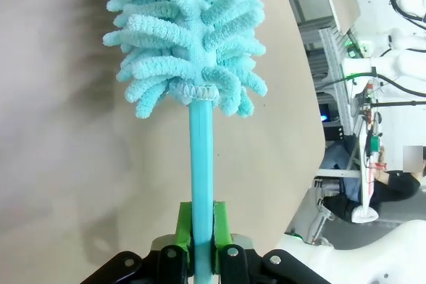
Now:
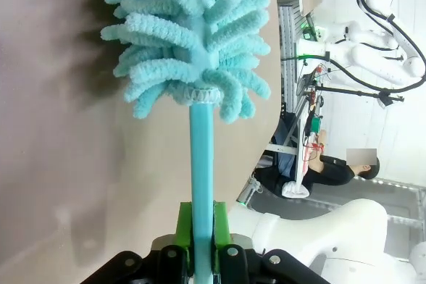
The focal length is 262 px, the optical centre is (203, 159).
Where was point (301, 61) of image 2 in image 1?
[350, 81]
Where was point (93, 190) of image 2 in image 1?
[127, 239]
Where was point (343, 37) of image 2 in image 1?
[388, 47]
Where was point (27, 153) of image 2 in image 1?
[70, 214]
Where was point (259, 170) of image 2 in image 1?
[328, 199]
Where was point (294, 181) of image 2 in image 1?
[362, 205]
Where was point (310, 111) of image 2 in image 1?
[368, 131]
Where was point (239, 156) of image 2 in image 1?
[278, 195]
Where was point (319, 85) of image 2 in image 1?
[373, 101]
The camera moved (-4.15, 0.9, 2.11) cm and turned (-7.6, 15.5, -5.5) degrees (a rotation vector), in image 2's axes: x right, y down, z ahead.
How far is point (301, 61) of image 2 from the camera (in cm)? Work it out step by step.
Same point in image 1: (350, 81)
Lens distortion: too large to triangulate
Depth ≈ 112.4 cm
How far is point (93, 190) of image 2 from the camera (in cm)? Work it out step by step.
Same point in image 1: (127, 239)
Lens distortion: too large to triangulate
Depth ≈ 13.8 cm
